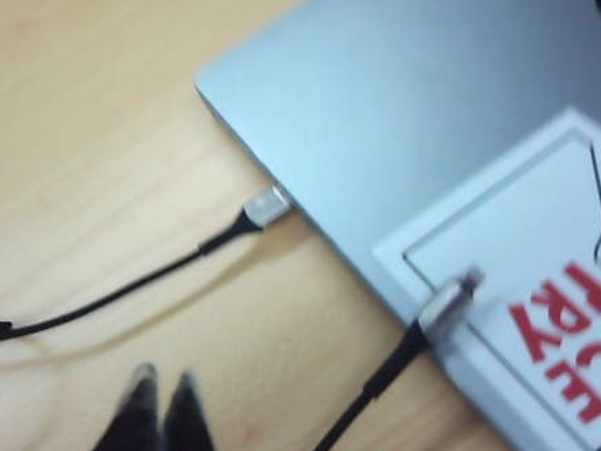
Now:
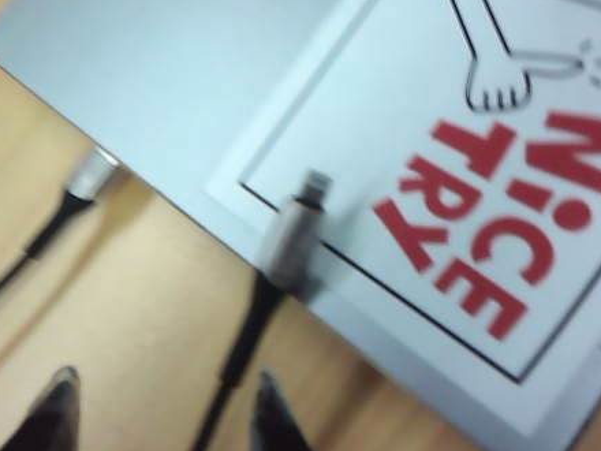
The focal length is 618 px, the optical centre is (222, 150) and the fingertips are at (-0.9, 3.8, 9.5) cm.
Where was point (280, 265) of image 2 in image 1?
[433, 327]
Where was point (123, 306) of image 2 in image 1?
[264, 315]
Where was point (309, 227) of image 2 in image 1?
[460, 306]
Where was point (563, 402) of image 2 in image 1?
out of view
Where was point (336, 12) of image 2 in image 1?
[504, 158]
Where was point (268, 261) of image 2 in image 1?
[428, 321]
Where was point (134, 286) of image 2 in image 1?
[277, 303]
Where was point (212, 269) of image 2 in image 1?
[346, 309]
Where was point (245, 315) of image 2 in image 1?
[391, 353]
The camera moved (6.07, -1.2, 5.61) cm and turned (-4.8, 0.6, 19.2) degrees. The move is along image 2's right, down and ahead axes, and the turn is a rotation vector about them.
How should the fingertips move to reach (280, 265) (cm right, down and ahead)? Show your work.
In image 1: (433, 327)
Lens distortion: small
Corrected for the turn = (433, 327) rotated by (4.8, -0.6, -19.2) degrees = (460, 197)
Parallax in x = 460 - 280 = 180 px
Pixels from centre = 460 - 222 = 238 px
Depth = (focal length * move right - pixels from centre * move ahead) / parallax = (618 * 6.07 - 238 * 5.61) / 180 = (3751.26 - 1335.18) / 180 = 2416.08 / 180 = 13.4 cm
Right of the camera = (x - centre x) * depth / focal length = (280 - 222) * 13.4 / 618 = 1.3 cm
Down from the camera = (y - centre y) * depth / focal length = (265 - 150) * 13.4 / 618 = 2.5 cm
From the fingertips = (right, down, depth) - fingertips = (1.3, 2.5, 13.4) - (-0.9, 3.8, 9.5) = (2.2, -1.3, 3.9) cm
Between the fingers? no
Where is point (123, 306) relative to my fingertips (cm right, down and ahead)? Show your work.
In image 1: (264, 315)
Lens distortion: small
Corrected for the turn = (264, 315) rotated by (4.8, -0.6, -19.2) degrees = (299, 240)
Parallax in x = 299 - 123 = 176 px
Pixels from centre = 299 - 222 = 77 px
Depth = (focal length * move right - pixels from centre * move ahead) / parallax = (618 * 6.07 - 77 * 5.61) / 176 = (3751.26 - 431.97) / 176 = 3319.29 / 176 = 18.9 cm
Right of the camera = (x - centre x) * depth / focal length = (123 - 222) * 18.9 / 618 = -3.0 cm
Down from the camera = (y - centre y) * depth / focal length = (306 - 150) * 18.9 / 618 = 4.8 cm
From the fingertips = (right, down, depth) - fingertips = (-3.0, 4.8, 18.9) - (-0.9, 3.8, 9.5) = (-2.1, 1.0, 9.4) cm
Between the fingers? no
